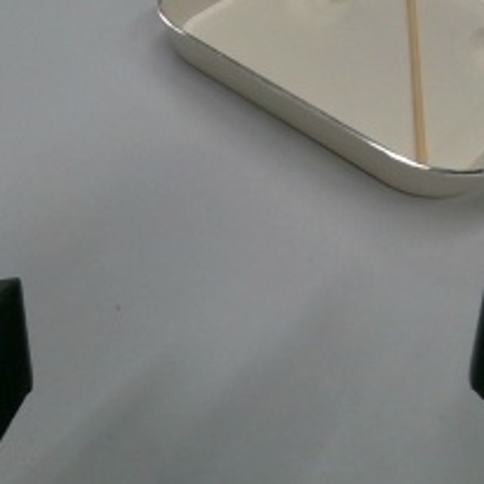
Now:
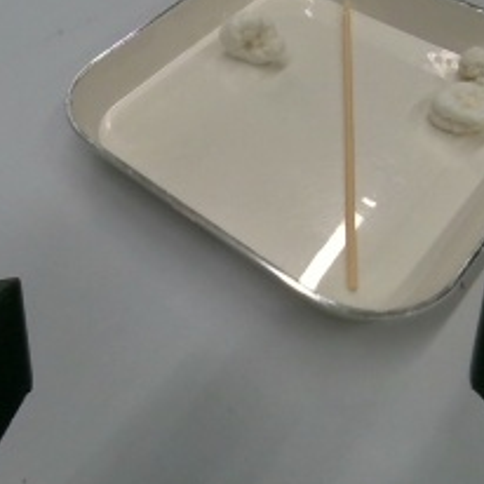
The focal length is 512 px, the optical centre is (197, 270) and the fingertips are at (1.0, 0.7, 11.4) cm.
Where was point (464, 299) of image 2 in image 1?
out of view
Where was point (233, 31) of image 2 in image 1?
out of view
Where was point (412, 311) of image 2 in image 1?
[479, 173]
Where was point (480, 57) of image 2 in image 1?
out of view
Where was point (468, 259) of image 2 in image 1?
out of view
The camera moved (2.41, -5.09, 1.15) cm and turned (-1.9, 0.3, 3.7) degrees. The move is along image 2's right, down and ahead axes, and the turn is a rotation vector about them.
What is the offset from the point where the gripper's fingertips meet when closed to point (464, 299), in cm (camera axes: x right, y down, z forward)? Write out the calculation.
Match in image 1: out of view, so can't triangulate
Depth by eye ~ 15.9 cm
Right of the camera = (x - centre x) * depth / focal length = (464 - 197) * 15.9 / 512 = 8.3 cm
Down from the camera = (y - centre y) * depth / focal length = (299 - 270) * 15.9 / 512 = 0.9 cm
Offset = (right, down, depth) - fingertips = (8.3, 0.9, 15.9) - (1.0, 0.7, 11.4) = (7.3, 0.2, 4.5) cm
Between the fingers? no
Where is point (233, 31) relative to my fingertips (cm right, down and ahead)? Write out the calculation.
Match in image 1: out of view, so can't triangulate
Depth by eye ~ 21.0 cm
Right of the camera = (x - centre x) * depth / focal length = (233 - 197) * 21.0 / 512 = 1.5 cm
Down from the camera = (y - centre y) * depth / focal length = (31 - 270) * 21.0 / 512 = -9.8 cm
Offset = (right, down, depth) - fingertips = (1.5, -9.8, 21.0) - (1.0, 0.7, 11.4) = (0.5, -10.5, 9.6) cm
Between the fingers? no
